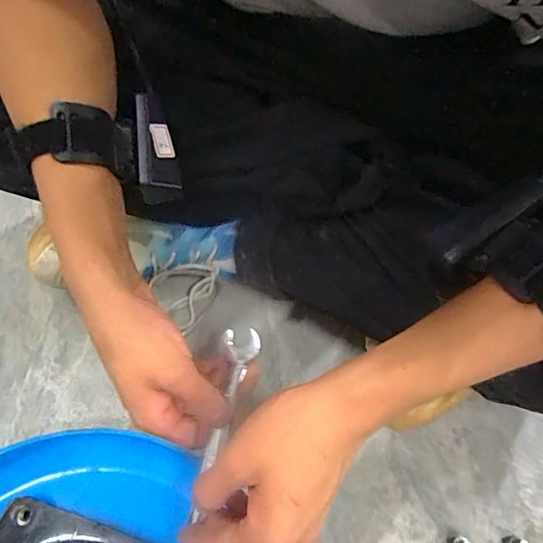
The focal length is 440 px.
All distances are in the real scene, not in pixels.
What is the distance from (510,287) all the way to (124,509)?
30.7 cm

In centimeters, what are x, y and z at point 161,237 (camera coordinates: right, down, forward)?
(-9.9, -3.0, 39.9)

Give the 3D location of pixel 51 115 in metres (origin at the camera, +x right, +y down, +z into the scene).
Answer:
(-0.133, -0.093, 0.273)

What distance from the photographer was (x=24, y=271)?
45.5cm

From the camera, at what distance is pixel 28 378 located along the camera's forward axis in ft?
1.26

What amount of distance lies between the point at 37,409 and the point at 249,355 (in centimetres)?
20.4

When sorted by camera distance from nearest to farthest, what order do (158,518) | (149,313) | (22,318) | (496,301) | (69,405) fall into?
(496,301)
(149,313)
(158,518)
(69,405)
(22,318)

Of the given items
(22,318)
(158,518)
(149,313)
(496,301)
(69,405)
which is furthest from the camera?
(22,318)

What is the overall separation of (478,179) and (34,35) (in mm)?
298

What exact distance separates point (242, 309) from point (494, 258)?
250 mm

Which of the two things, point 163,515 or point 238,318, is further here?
point 238,318

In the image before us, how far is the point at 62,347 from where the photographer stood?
402 mm

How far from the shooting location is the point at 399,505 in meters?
0.34

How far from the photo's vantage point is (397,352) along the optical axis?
221mm

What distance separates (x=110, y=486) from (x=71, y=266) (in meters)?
0.18

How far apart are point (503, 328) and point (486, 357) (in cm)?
1.6

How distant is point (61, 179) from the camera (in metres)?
0.27

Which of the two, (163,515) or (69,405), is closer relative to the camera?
(163,515)

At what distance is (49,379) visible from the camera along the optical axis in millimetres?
384

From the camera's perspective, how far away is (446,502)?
0.34m

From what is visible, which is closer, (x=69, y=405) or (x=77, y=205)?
(x=77, y=205)

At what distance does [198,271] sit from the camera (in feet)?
1.36

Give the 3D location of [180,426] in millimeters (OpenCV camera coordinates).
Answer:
(-59, 101, 277)
